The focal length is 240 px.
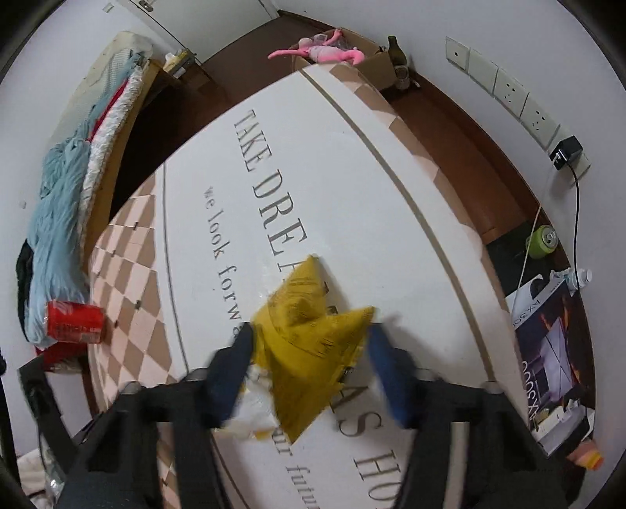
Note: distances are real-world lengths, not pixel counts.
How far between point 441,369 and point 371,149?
0.524ft

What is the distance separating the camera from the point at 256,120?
223 mm

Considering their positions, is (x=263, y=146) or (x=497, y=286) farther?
(x=263, y=146)

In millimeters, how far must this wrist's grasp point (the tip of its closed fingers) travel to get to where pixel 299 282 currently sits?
29

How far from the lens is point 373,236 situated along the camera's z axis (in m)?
0.152

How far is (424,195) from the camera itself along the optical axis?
0.472 feet

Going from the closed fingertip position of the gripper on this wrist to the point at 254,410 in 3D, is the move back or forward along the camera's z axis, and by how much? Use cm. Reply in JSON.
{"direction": "forward", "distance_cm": 2.7}

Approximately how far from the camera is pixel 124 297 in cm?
25.8

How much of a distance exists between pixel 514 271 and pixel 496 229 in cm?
12.1

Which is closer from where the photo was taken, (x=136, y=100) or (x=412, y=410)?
(x=412, y=410)

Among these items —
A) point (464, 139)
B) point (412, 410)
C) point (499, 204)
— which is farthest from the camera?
point (464, 139)

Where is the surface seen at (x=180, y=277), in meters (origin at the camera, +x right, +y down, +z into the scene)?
(-0.129, 0.011, 0.214)

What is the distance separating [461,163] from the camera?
54.3cm

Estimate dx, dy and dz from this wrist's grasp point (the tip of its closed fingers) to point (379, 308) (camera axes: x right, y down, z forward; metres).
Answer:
(0.040, -0.011, 0.013)

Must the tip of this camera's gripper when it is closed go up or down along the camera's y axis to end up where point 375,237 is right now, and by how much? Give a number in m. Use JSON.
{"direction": "up", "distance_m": 0.055}

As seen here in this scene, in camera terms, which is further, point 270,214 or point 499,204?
point 499,204

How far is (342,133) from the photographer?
0.583ft

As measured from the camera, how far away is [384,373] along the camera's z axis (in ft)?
0.272

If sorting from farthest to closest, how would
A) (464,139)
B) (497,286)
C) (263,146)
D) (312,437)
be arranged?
(464,139) → (263,146) → (312,437) → (497,286)

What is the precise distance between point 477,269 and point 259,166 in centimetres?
19.2

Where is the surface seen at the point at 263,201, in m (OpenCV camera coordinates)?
(-0.040, -0.053, 0.192)

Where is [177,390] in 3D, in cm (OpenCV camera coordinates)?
(-4.7, 4.3, 6.7)

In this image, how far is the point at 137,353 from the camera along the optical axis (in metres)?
0.226

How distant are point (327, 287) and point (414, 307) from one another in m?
0.057

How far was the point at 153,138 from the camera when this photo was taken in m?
1.315

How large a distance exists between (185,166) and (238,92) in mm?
1134

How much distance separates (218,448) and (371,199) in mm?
245
